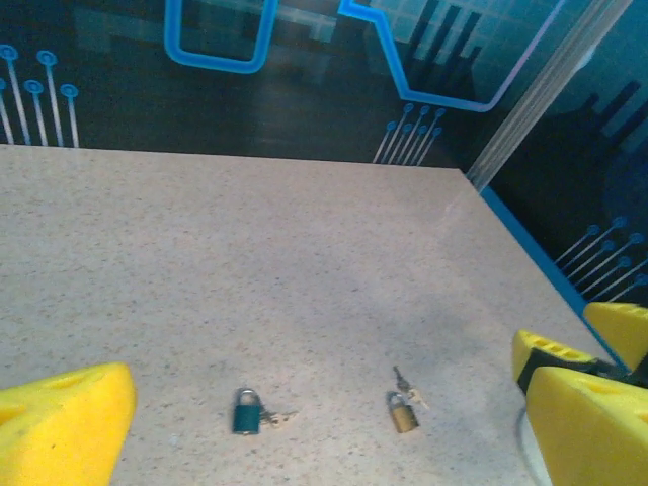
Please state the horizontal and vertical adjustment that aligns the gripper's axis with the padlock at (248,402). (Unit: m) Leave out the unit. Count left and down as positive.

0.080, 0.248

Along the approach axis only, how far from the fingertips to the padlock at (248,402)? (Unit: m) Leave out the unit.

0.208

